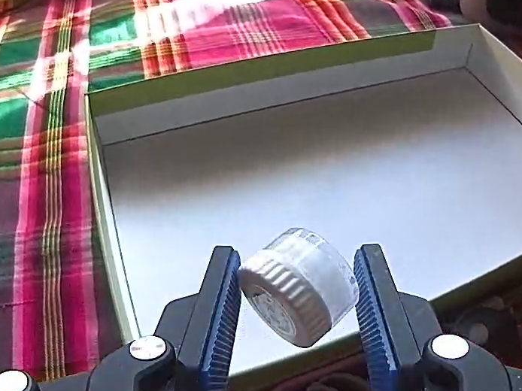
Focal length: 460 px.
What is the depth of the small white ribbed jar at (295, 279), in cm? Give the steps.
Physical size ≈ 2.5 cm
Edges: (265, 246), (335, 324)
Apparent size = √((335 - 265)² + (324 - 246)²) = 105 px
Distance from the camera = focal length · physical size / apparent size = 460 · 2.5 / 105 = 11.0 cm
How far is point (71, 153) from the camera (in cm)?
22.1
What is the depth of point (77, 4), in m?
0.336
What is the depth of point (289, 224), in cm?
20.0
